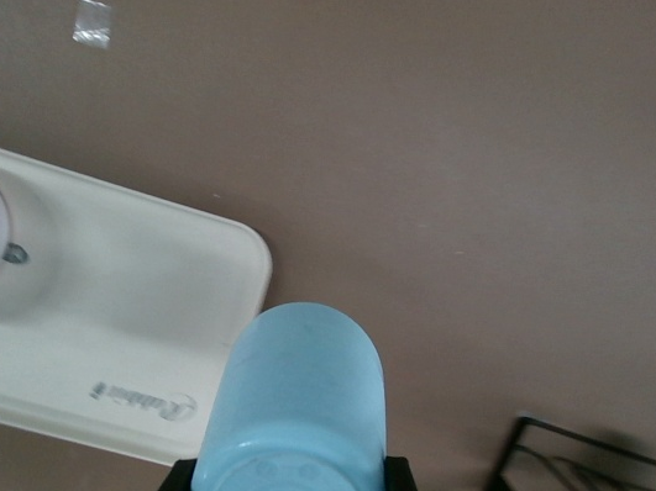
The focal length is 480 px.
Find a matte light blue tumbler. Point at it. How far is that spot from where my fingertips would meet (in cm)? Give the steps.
Where the fingertips would meet: at (292, 479), depth ≈ 16.4 cm
Matte light blue tumbler: at (289, 478), depth ≈ 12.7 cm
Ahead = object depth − fingertip depth = 12.7 − 16.4 = -3.7 cm
Right of the fingertips ≈ 0.2 cm
Down from the fingertips ≈ -1.4 cm
Distance = √(ahead² + right² + down²) = √((-3.7)² + 0.2² + (-1.4)²) = 4.0 cm
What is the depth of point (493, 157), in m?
0.373
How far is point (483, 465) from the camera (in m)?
0.434
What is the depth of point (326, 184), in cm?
37.4
